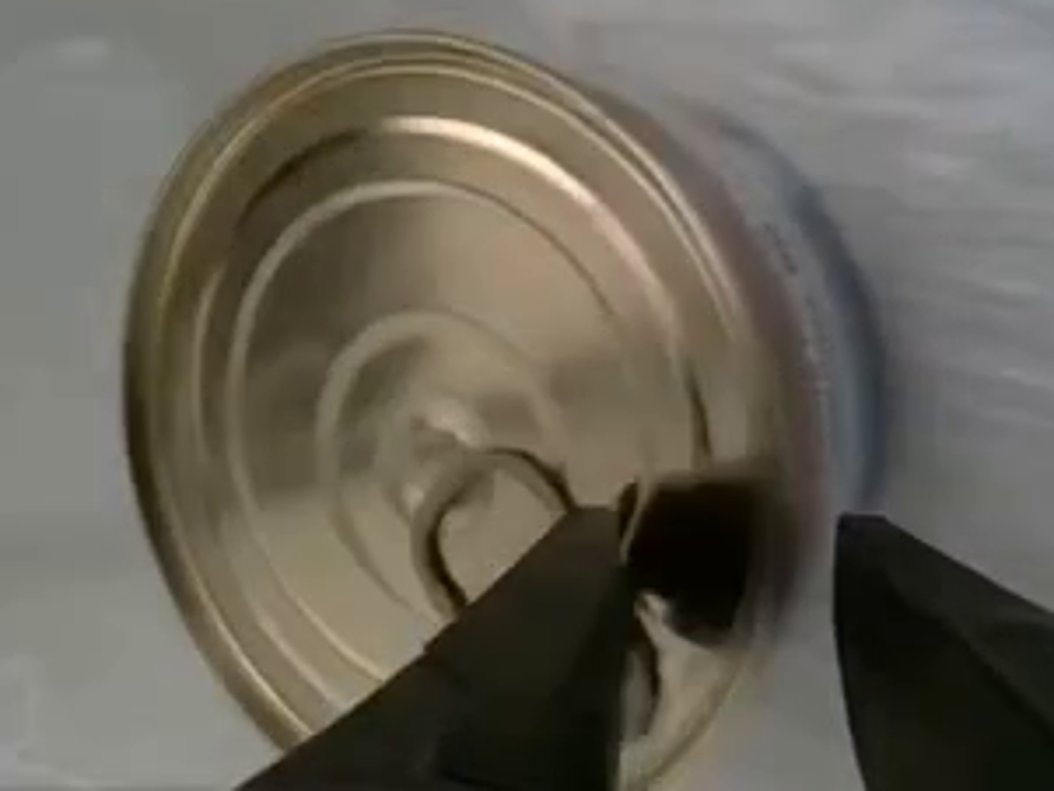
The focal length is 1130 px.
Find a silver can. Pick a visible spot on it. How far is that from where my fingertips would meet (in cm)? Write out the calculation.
Where the fingertips would meet: at (733, 551), depth ≈ 10.9 cm
Silver can: at (460, 267), depth ≈ 11.6 cm
Forward = object depth - fingertip depth = 11.6 - 10.9 = 0.7 cm
Right of the fingertips ≈ -2.7 cm
Down from the fingertips ≈ -2.8 cm
Total distance = √(forward² + right² + down²) = √(0.7² + (-2.7)² + (-2.8)²) = 4.0 cm
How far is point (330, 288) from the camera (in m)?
0.12
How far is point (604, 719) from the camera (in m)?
0.09
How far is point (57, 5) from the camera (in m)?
0.20
